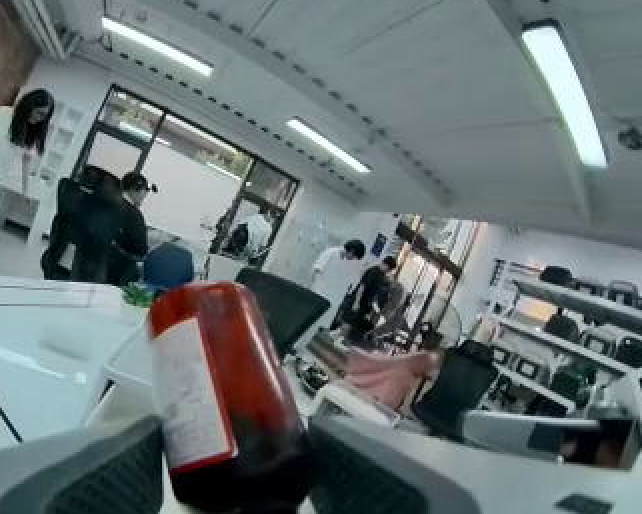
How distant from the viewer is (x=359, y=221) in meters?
5.33

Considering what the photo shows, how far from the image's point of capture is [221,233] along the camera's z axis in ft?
12.55

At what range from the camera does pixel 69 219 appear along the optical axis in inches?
54.05

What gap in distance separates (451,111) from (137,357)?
308.7 centimetres

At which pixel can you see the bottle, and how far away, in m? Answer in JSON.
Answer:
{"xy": [215, 395], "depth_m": 0.074}

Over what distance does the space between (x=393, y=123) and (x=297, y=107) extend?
1.16 m

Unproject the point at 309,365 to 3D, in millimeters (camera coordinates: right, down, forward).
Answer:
(-94, 1121, 3054)

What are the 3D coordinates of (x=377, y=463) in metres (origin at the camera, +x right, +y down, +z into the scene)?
(0.016, 0.048, 0.065)

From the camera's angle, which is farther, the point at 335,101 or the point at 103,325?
the point at 335,101

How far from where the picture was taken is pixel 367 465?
6.7cm

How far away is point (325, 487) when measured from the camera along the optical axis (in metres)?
0.08

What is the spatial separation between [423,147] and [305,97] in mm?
1445

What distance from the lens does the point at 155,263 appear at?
2.15 meters

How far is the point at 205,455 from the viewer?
0.07 m

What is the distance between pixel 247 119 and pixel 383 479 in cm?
480.7

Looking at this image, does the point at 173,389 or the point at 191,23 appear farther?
the point at 191,23

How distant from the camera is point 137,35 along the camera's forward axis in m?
2.06

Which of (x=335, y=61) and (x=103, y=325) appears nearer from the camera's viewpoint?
(x=103, y=325)
